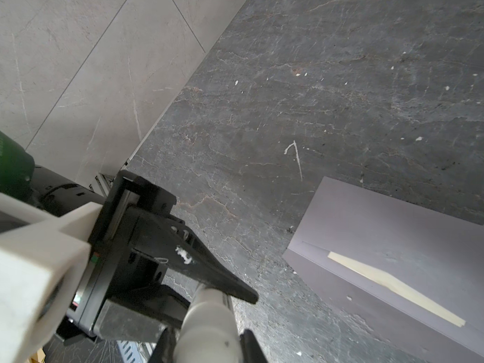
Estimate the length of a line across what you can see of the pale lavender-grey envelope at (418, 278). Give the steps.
True span ≈ 14.4 cm
Endpoints: (394, 346), (443, 213)
Span in the image = √((443 - 394)² + (346 - 213)²) = 142 px
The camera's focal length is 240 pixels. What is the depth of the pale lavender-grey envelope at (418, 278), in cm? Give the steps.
Depth = focal length · true span / span in the image = 240 · 14.4 / 142 = 24.3 cm
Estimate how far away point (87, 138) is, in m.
0.622
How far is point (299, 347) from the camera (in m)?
0.294
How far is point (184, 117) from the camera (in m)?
0.558
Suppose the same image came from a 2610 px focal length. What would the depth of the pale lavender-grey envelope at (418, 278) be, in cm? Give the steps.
Depth = focal length · true span / span in the image = 2610 · 14.4 / 142 = 264.7 cm
